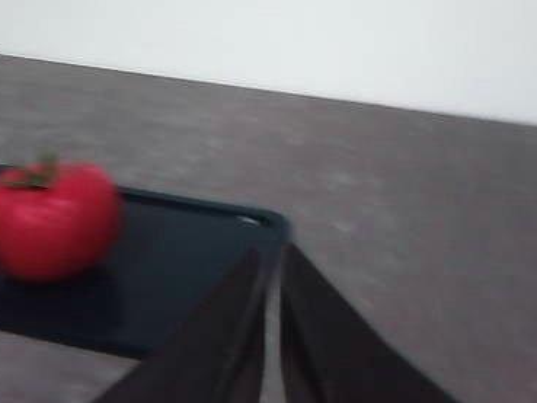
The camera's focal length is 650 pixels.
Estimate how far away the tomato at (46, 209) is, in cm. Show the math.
True size ≈ 7.4 cm
Edges: (32, 164), (67, 275)
Size in pixels = sqrt((67 - 32)^2 + (275 - 164)^2) = 116 px
Depth = focal length * true size / size in pixels = 650 * 7.4 / 116 = 41.5 cm
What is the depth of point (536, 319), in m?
0.411
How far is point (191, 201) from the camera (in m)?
0.509
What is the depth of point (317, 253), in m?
0.465
